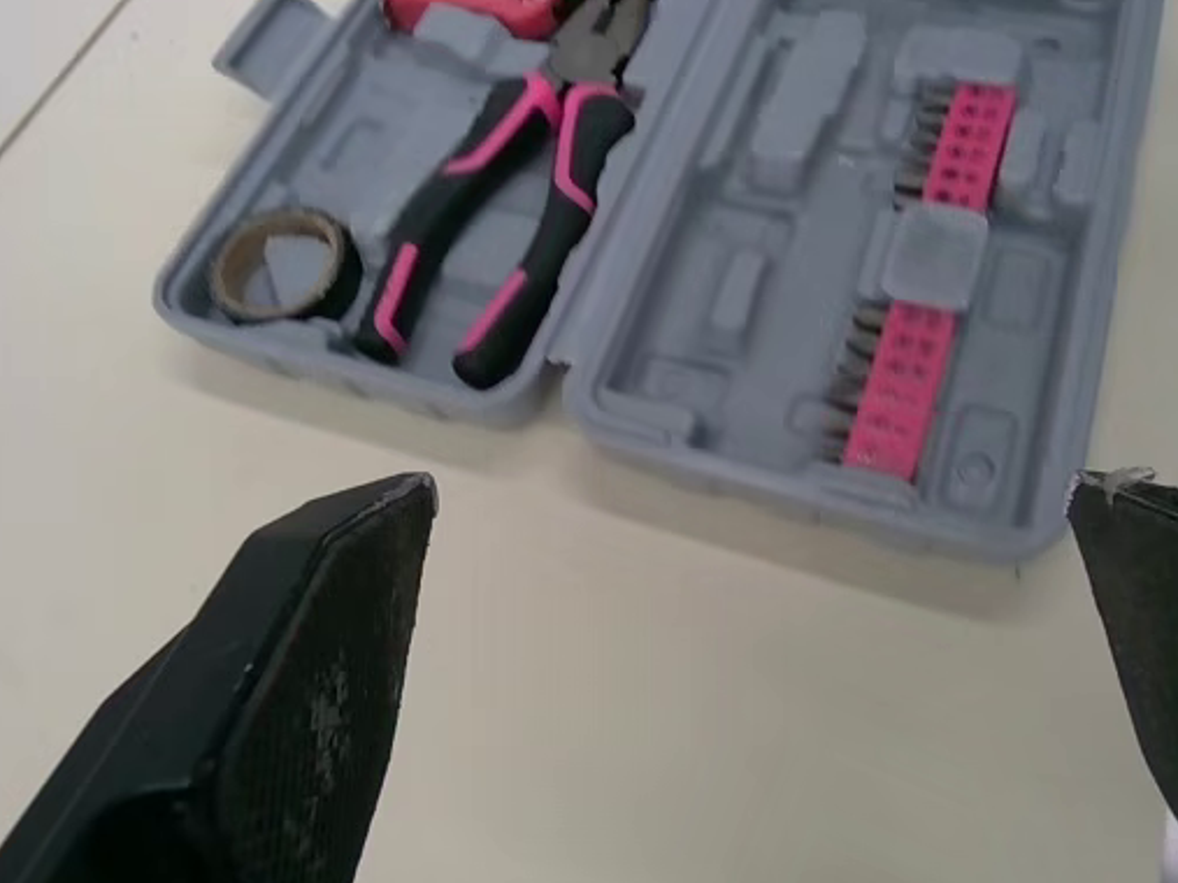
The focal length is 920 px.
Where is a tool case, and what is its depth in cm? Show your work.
Position in the image: (751, 224)
Endpoints: (271, 110), (1117, 265)
Size in the image = sqrt((1117 - 271)**2 + (265 - 110)**2) = 860 px
Actual size ~ 24.2 cm
Depth = focal length * actual size / size in the image = 920 * 24.2 / 860 = 25.9 cm
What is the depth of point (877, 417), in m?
0.21
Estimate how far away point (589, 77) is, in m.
0.27
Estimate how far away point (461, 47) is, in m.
0.29
